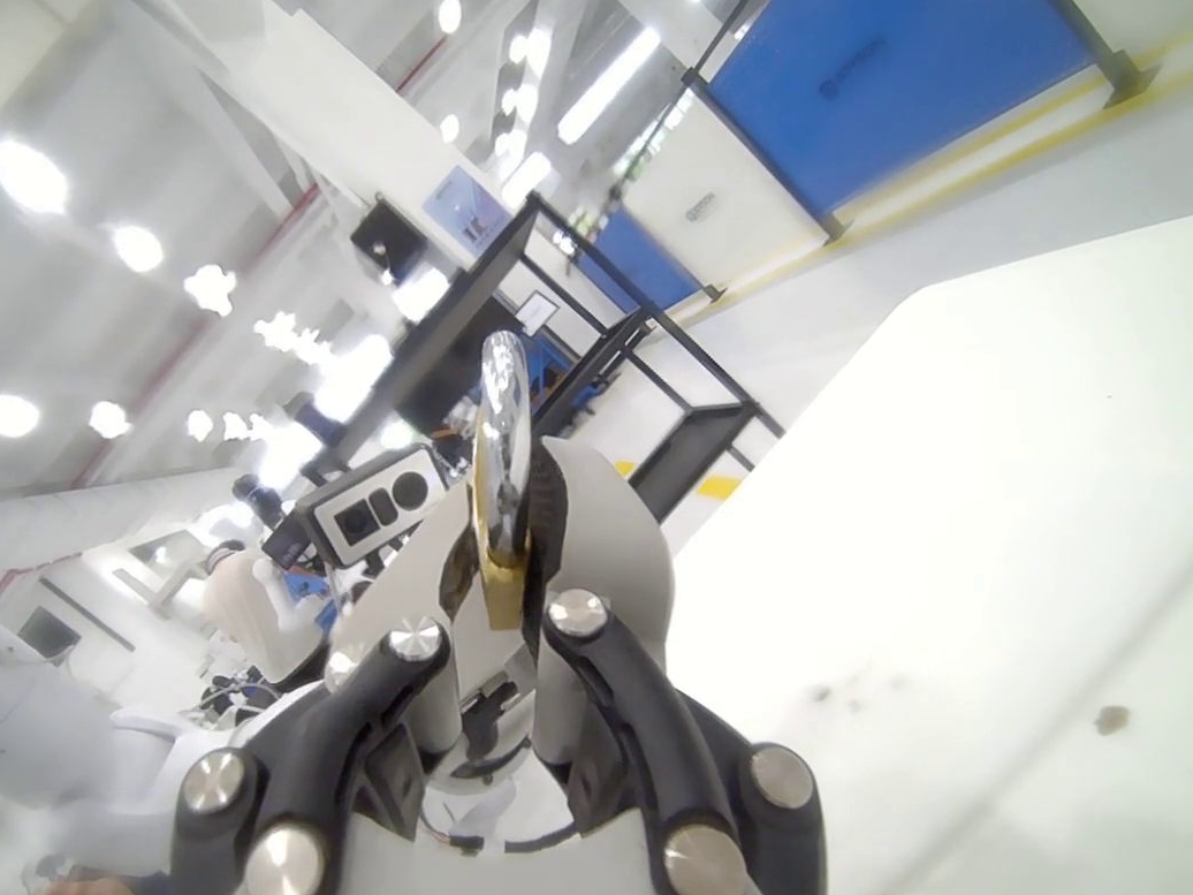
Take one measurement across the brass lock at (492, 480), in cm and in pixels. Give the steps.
Actual size ≈ 1.2 cm
Opposite edges: (468, 480), (528, 481)
Size in the image = sqrt((528 - 468)^2 + (481 - 480)^2) = 60 px
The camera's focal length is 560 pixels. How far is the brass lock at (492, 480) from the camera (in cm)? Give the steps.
Distance = focal length * actual size / size in the image = 560 * 1.2 / 60 = 11.2 cm
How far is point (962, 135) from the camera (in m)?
2.060
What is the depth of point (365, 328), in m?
5.620
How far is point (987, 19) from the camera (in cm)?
166.1
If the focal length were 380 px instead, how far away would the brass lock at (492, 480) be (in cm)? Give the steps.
Distance = focal length * actual size / size in the image = 380 * 1.2 / 60 = 7.6 cm
